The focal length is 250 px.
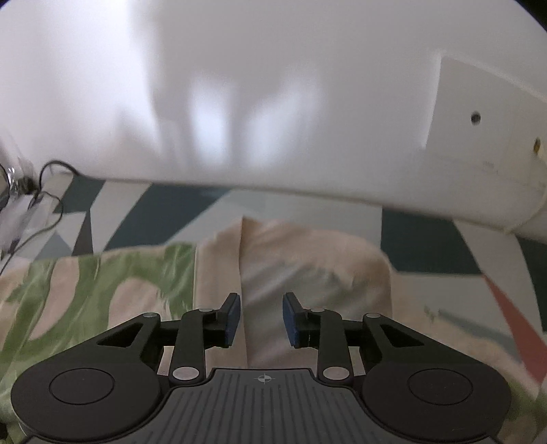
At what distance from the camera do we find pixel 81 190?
0.33m

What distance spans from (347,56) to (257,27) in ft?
0.25

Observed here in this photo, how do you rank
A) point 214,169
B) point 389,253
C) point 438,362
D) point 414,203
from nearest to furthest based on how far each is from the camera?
1. point 438,362
2. point 389,253
3. point 414,203
4. point 214,169

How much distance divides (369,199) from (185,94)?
21.7 cm

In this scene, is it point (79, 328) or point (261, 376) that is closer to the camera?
point (261, 376)

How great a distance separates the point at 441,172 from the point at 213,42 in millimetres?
246

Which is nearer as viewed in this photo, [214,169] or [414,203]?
[414,203]

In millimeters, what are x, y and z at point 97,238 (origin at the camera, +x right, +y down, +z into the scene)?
(-190, 4, 254)

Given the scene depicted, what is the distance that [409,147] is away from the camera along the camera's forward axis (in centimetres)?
19.6

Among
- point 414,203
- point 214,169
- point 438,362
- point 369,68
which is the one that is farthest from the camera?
point 214,169

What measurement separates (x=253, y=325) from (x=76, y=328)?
16.4cm

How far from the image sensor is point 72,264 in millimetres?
226

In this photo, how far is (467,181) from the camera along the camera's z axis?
19.3 centimetres

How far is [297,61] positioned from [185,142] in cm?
15.2

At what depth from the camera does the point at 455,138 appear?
170 millimetres

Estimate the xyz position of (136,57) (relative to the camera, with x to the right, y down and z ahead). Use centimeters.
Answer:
(-13.0, -18.5, 19.3)

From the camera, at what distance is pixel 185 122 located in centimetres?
24.5

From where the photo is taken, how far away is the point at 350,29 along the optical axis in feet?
0.46

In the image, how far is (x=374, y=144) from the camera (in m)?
0.21

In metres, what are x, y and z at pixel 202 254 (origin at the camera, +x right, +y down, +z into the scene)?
(-0.047, 0.016, 0.200)

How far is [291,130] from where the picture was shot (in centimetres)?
22.3

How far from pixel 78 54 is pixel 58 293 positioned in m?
0.29

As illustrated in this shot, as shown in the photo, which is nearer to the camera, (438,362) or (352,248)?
(438,362)
